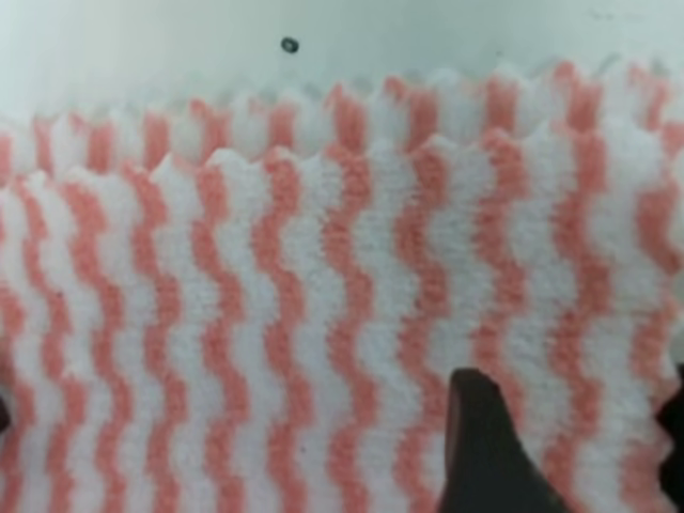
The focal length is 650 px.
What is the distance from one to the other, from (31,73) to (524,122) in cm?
11.0

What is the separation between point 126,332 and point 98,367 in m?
0.011

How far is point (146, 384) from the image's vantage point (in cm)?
14.7

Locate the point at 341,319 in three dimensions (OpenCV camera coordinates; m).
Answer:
(0.002, 0.009, 0.134)

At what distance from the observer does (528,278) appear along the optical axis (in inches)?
4.88

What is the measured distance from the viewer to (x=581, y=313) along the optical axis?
122 mm

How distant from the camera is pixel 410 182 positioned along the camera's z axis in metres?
0.128

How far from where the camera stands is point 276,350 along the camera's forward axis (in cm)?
13.9

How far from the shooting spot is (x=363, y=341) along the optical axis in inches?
5.26

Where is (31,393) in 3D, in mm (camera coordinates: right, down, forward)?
(-71, 28, 156)

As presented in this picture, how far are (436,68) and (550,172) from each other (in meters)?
0.030

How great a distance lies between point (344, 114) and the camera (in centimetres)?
13.2

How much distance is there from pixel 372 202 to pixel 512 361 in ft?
0.136

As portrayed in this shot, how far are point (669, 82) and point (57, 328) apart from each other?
0.450 ft

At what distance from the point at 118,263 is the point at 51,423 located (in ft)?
0.140

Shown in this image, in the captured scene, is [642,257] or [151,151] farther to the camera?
[151,151]

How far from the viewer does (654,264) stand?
118mm

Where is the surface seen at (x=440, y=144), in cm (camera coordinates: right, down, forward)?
(2.2, -2.6, 12.7)

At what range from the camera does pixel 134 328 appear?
147mm

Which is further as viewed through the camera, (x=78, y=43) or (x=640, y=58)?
(x=78, y=43)
